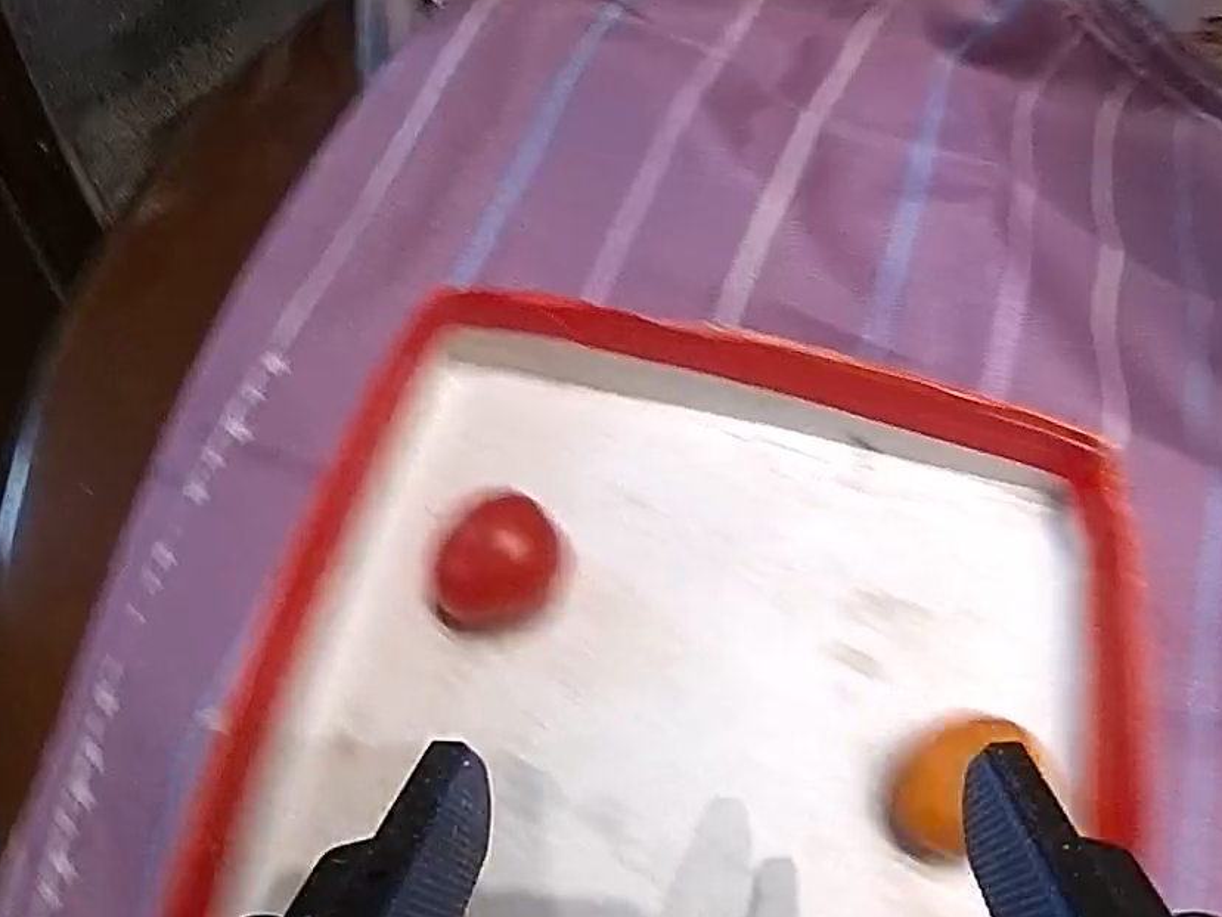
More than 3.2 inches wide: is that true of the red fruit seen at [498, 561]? no
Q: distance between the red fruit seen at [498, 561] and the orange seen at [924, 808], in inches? 4.4
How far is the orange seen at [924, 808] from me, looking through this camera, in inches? 7.5
